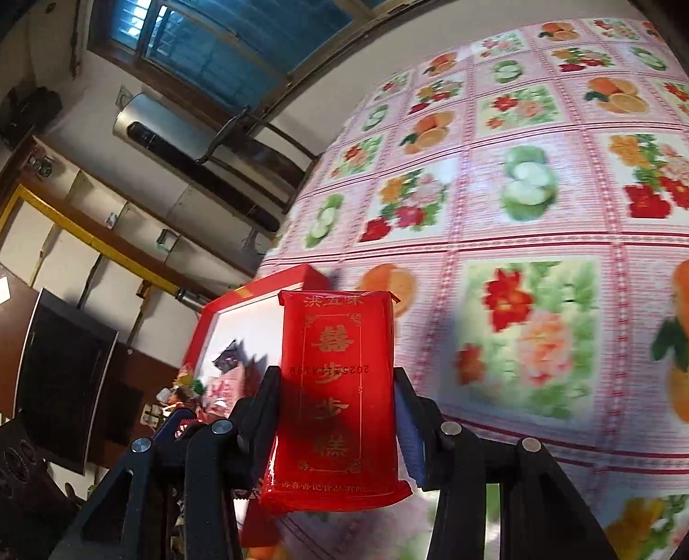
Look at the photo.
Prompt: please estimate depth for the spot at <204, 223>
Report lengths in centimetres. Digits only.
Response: 191.3

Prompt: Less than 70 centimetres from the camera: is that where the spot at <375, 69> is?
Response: nope

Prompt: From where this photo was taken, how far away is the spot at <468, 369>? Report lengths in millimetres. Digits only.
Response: 142

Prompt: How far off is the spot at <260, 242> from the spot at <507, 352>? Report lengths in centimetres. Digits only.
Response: 224.6

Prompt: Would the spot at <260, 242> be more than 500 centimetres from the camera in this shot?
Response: nope

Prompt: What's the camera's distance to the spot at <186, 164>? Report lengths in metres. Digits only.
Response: 1.478

